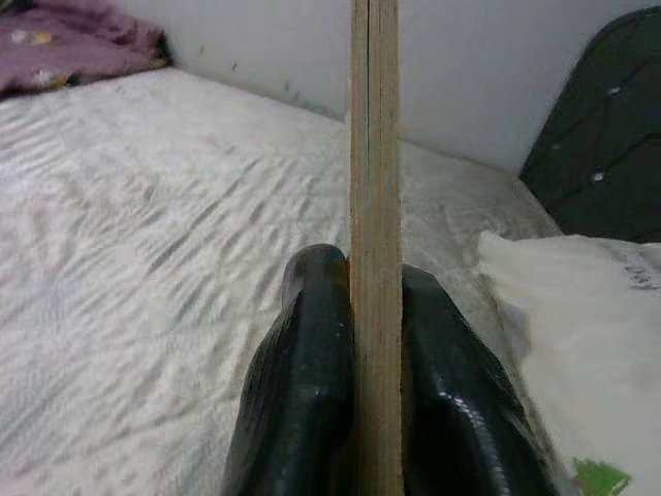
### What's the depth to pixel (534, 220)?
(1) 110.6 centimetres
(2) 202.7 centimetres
1

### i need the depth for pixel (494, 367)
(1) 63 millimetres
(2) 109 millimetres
1

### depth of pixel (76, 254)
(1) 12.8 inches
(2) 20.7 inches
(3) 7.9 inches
2

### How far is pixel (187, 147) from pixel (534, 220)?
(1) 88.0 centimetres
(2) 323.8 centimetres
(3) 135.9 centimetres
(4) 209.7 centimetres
1

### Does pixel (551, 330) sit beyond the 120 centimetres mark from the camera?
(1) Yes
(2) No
2

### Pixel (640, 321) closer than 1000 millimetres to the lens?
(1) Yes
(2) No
1

